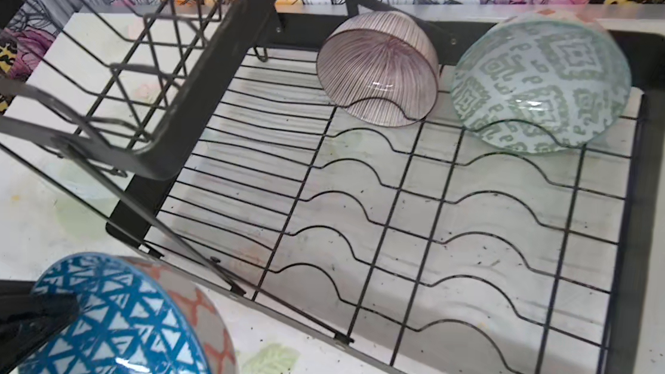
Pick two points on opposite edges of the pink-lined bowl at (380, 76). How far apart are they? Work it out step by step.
Physical size ≈ 10.9 cm
Opposite edges: (378, 10), (378, 126)
Size in pixels = 126 − 10 = 116 px
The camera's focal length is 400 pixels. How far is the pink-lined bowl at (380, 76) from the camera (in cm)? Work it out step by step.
Distance = focal length × physical size / size in pixels = 400 × 10.9 / 116 = 37.6 cm
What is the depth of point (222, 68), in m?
0.159
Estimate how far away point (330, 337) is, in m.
0.329
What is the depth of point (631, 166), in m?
0.303
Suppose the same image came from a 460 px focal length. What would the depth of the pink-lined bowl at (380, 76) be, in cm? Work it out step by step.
Distance = focal length × physical size / size in pixels = 460 × 10.9 / 116 = 43.2 cm
